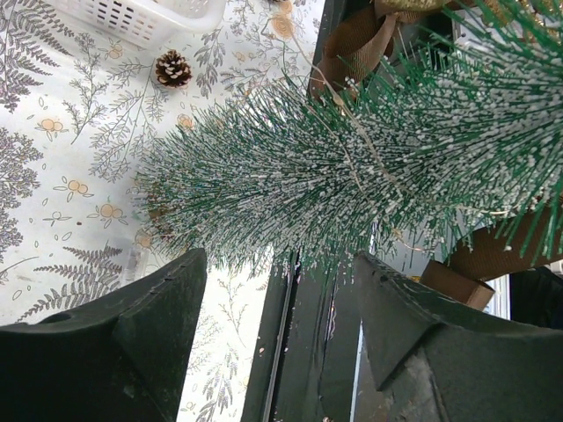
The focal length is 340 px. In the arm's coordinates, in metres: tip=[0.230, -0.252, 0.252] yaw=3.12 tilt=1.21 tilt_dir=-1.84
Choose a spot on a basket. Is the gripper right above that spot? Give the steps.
Basket: pixel (145, 15)
Spot straight below the gripper: (148, 285)
Offset right in the image ≈ -0.051 m
Offset up in the image ≈ 0.215 m
Image right, in the arm's axes = (cos(yaw), sin(yaw)) = (cos(3.12), sin(3.12)) = (-1.000, 0.022)
Image up, in the arm's axes = (-sin(yaw), cos(yaw)) = (-0.022, -1.000)
Move = offset right × image right + offset up × image up = -0.051 × (-1.000, 0.022) + 0.215 × (-0.022, -1.000) = (0.046, -0.216) m
New position = tip + move = (0.230, -0.252) + (0.046, -0.216) = (0.276, -0.468) m
Length of the move = √(0.046² + (-0.216)²) = 0.221 m
Lined up (within 0.02 m)? 0.221 ≥ 0.02, so no
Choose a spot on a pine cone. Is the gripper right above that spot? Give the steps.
Pine cone: pixel (172, 69)
Spot straight below the gripper: (148, 285)
Offset right in the image ≈ -0.008 m, after correcting for the viewing angle (in raw pixels, the point is right of the landing spot)
Offset up in the image ≈ 0.225 m
Image right, in the arm's axes = (cos(yaw), sin(yaw)) = (cos(3.12), sin(3.12)) = (-1.000, 0.022)
Image up, in the arm's axes = (-sin(yaw), cos(yaw)) = (-0.022, -1.000)
Move = offset right × image right + offset up × image up = -0.008 × (-1.000, 0.022) + 0.225 × (-0.022, -1.000) = (0.003, -0.225) m
New position = tip + move = (0.230, -0.252) + (0.003, -0.225) = (0.233, -0.477) m
Length of the move = √(0.003² + (-0.225)²) = 0.225 m
Lined up (within 0.02 m)? 0.225 ≥ 0.02, so no
